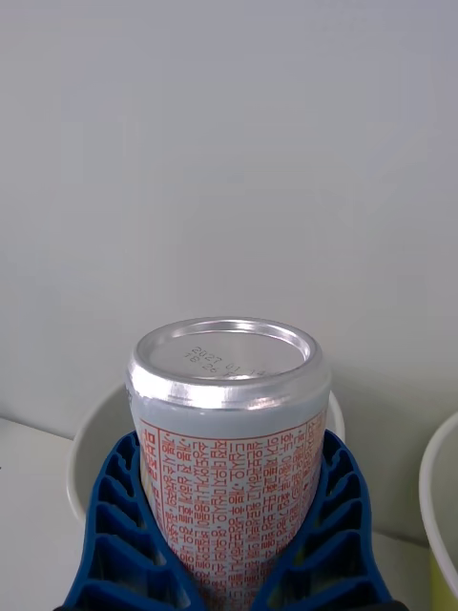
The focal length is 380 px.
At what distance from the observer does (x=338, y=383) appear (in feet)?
1.09

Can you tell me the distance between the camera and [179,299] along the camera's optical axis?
355 mm

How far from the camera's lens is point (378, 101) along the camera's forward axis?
0.703ft

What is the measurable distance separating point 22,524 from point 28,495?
1.67 inches

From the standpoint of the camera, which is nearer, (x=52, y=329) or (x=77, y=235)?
(x=77, y=235)

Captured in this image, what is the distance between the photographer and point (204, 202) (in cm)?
29.4

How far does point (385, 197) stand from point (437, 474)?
17.9cm

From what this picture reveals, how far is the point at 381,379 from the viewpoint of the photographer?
1.023ft

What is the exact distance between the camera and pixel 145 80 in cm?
26.4

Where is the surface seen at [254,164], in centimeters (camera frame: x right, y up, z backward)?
(1.9, 10.0, -26.3)

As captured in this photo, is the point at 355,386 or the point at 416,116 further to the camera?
the point at 355,386

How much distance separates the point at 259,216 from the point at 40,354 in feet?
1.23

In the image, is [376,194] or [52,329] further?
[52,329]

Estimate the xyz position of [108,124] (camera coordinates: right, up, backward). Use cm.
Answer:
(-9.4, 14.3, -29.3)

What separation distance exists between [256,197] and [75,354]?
31.8 centimetres

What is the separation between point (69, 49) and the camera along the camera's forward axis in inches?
10.75

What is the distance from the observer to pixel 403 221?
0.795 ft
